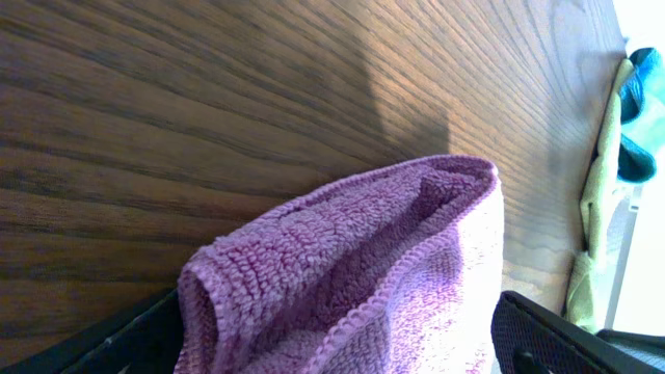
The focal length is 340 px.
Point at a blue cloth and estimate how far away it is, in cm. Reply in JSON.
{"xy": [642, 89], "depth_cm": 43.1}
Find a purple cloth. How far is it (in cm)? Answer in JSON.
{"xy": [349, 287], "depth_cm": 10.6}
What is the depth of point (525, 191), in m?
0.28
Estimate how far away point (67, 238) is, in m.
0.08
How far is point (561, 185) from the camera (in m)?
0.36
